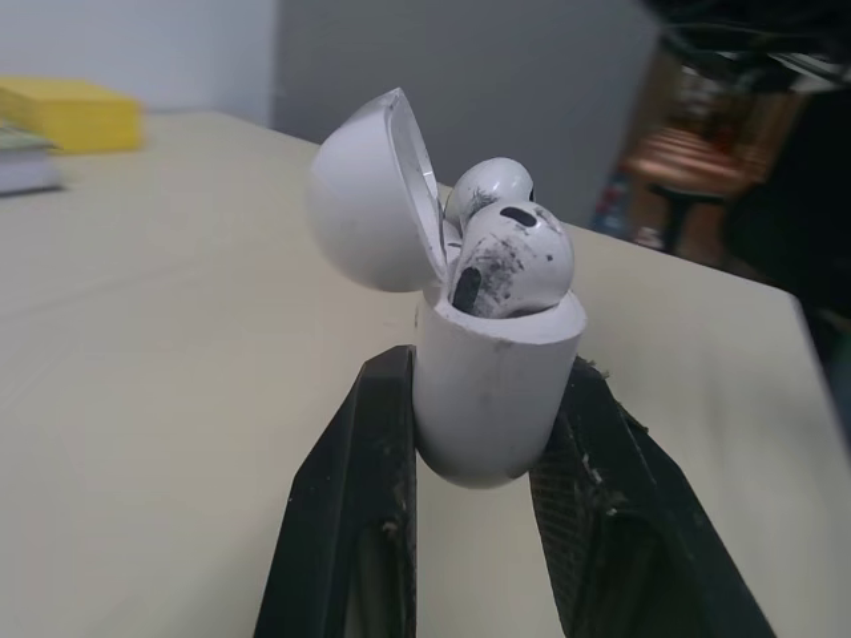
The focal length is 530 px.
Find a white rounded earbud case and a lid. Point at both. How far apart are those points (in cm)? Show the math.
White rounded earbud case: pixel (488, 375), depth ≈ 6.2 cm
Lid: pixel (374, 209), depth ≈ 5.9 cm
Offset across the image ≈ 2.3 cm
Depth offset = 6.2 - 5.9 = 0.3 cm
Total distance = sqrt(offset across the image^2 + depth offset^2) = sqrt(2.3^2 + 0.3^2) = 2.3 cm
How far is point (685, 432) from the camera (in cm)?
26.6
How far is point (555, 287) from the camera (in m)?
0.063
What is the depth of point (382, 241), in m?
0.061
